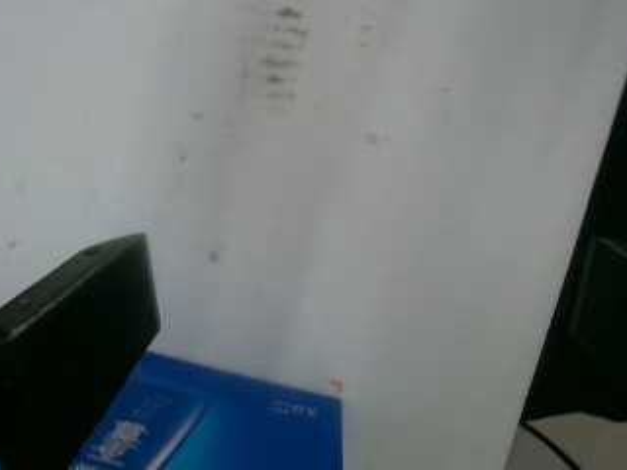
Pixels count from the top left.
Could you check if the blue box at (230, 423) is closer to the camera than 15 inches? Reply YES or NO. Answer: YES
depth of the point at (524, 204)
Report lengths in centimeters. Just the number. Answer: 30.2
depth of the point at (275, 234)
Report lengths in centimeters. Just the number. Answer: 31.3
